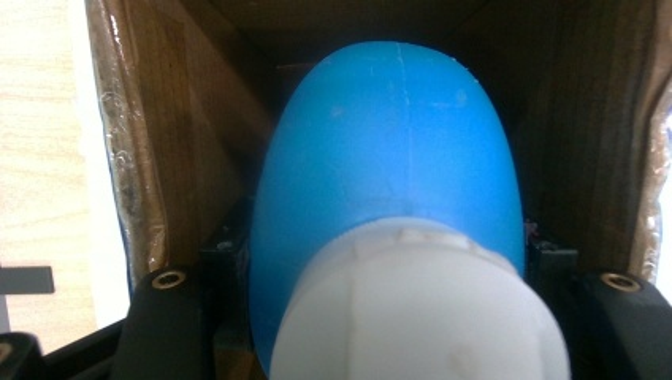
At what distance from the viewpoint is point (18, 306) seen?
258 millimetres

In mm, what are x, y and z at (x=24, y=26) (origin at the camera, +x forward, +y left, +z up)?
(227, 207, 109)

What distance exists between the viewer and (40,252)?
0.824 feet

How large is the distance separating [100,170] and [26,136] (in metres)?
0.06

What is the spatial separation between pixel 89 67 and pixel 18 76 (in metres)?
0.05

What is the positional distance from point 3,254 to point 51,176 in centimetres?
7.2

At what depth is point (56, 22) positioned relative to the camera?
8.90 inches

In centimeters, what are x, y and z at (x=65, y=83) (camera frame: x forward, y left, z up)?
(23.2, 18.4, 7.3)

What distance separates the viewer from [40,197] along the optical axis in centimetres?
24.5

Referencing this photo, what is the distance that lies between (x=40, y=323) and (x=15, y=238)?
6.8 centimetres

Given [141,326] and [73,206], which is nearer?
[141,326]

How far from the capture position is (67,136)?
237 mm

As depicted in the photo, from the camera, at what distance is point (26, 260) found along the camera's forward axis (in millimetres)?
252

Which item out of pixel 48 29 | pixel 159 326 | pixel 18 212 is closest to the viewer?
pixel 159 326

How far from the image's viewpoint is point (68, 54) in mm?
229

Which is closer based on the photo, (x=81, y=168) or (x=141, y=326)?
(x=141, y=326)

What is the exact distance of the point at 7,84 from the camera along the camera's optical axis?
233 millimetres
